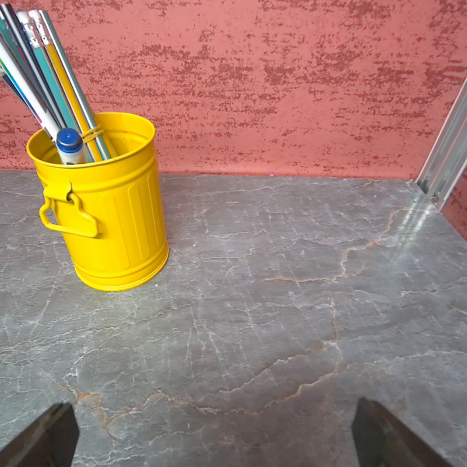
Q1. In the wrist camera, up or down from the end effector centerline, how far is the yellow pen cup at 120,223?
A1. 0.6 cm up

Q2. Please tell me the depth of the yellow pen cup at 120,223 as seen from the camera.
A2. 22.4 cm

Q3. Is the yellow pen cup at 120,223 leftwards compared to the claw?
A3. Yes

